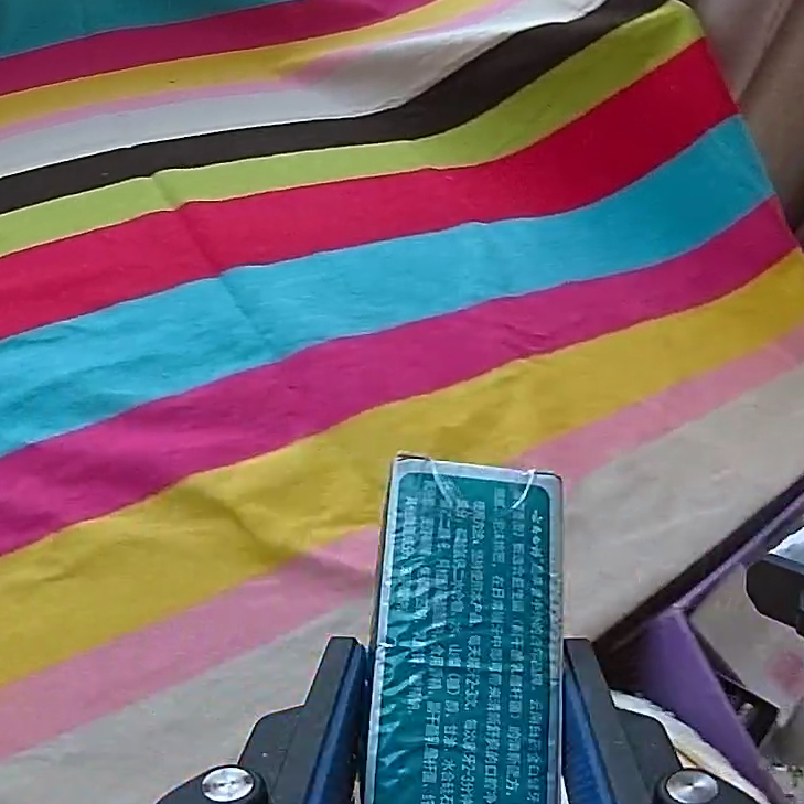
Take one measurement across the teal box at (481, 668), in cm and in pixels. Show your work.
Actual span: about 3.0 cm
Endpoints: (374, 662), (562, 674)
Apparent span = sqrt((562 - 374)^2 + (674 - 662)^2) = 188 px
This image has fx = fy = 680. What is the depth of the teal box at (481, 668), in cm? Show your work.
Depth = focal length * actual span / apparent span = 680 * 3.0 / 188 = 10.9 cm
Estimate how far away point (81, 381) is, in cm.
24.6
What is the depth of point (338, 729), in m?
0.093
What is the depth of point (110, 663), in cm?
19.1
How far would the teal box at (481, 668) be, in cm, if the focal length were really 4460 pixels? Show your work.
Depth = focal length * actual span / apparent span = 4460 * 3.0 / 188 = 71.2 cm
